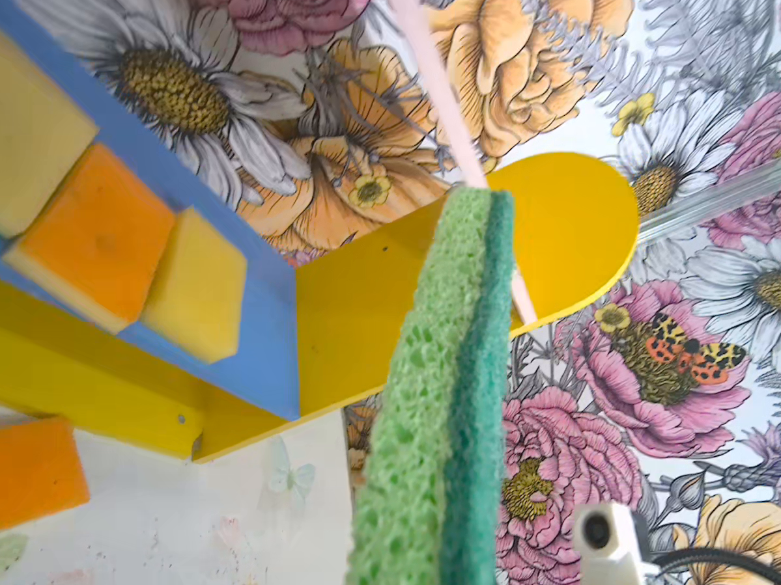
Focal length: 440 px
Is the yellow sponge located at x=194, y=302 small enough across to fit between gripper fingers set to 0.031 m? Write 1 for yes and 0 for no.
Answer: 0
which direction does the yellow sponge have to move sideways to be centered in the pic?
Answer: right
